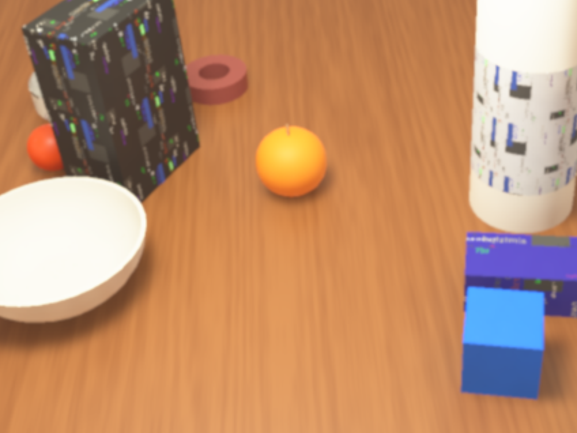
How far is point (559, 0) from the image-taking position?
0.637 meters

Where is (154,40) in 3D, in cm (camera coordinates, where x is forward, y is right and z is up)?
(80.0, -11.1, 14.7)

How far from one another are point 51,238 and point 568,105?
43.3cm

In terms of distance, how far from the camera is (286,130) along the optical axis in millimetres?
807

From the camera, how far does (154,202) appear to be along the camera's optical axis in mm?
849

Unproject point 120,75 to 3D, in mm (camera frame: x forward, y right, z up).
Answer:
(774, -134, 113)

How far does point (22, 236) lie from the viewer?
800 millimetres

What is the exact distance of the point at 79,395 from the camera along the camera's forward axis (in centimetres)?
68.8

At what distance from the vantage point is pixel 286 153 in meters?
0.800

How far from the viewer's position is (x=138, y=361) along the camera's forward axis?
27.83 inches

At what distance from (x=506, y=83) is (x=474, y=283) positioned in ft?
0.493

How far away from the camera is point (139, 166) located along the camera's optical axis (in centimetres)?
83.0
